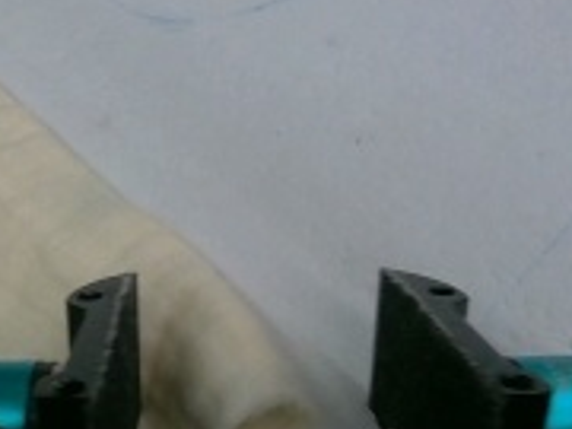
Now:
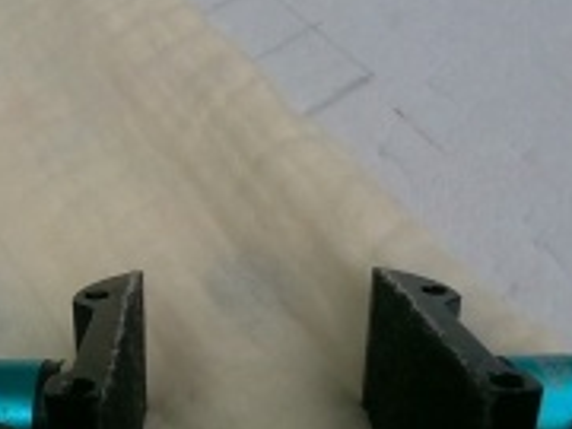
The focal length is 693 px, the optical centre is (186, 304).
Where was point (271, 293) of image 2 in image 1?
out of view
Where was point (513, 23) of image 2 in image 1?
[137, 161]
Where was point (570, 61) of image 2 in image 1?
[191, 206]
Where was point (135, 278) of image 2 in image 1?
on the gripper
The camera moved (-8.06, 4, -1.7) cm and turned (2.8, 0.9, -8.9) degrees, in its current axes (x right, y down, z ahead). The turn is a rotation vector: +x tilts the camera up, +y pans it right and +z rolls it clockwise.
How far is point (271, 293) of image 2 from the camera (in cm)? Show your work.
In image 1: out of view, so can't triangulate
Depth by eye ≈ 11.1 cm
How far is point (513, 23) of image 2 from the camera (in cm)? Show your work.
In image 1: (137, 161)
Lens distortion: small
With the camera's turn undone = (137, 161) rotated by (-2.8, -0.9, 8.9) degrees = (147, 189)
Parallax in x = 147 - 513 = -366 px
Pixels from centre = 147 - 186 = -39 px
Depth = (focal length × move right - pixels from centre × move ahead) / parallax = (693 × (-8.06) - (-39) × (-1.7)) / (-366) = (-5585.58 - 66.3) / (-366) = -5651.88 / (-366) = 15.4 cm
